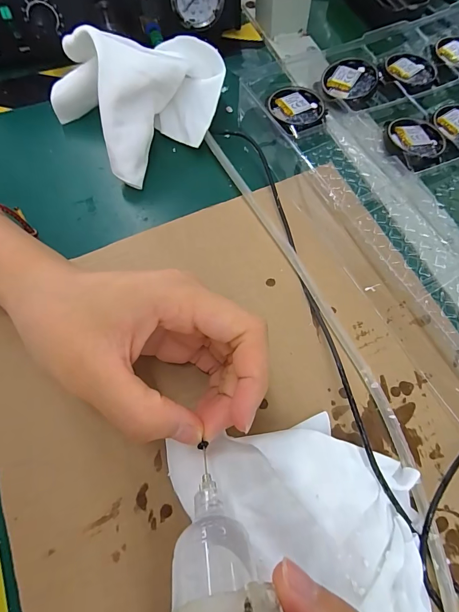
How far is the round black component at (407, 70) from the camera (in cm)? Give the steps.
Opposite edges: (384, 64), (435, 75)
Actual size ~ 4.6 cm
Apparent size = sqrt((435 - 384)**2 + (75 - 64)**2) = 52 px
Focal length ~ 350 px
Distance from the camera = focal length * actual size / apparent size = 350 * 4.6 / 52 = 31.0 cm
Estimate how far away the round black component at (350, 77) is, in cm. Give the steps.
Opposite edges: (321, 80), (378, 80)
Actual size ~ 4.7 cm
Apparent size = 378 - 321 = 57 px
Distance from the camera = focal length * actual size / apparent size = 350 * 4.7 / 57 = 28.9 cm
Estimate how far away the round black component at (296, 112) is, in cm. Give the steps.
Opposite edges: (279, 89), (314, 126)
Actual size ~ 4.1 cm
Apparent size = sqrt((314 - 279)**2 + (126 - 89)**2) = 51 px
Distance from the camera = focal length * actual size / apparent size = 350 * 4.1 / 51 = 28.1 cm
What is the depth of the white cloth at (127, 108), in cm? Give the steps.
Opposite edges: (50, 95), (220, 95)
Actual size ~ 12.1 cm
Apparent size = 220 - 50 = 170 px
Distance from the camera = focal length * actual size / apparent size = 350 * 12.1 / 170 = 24.9 cm
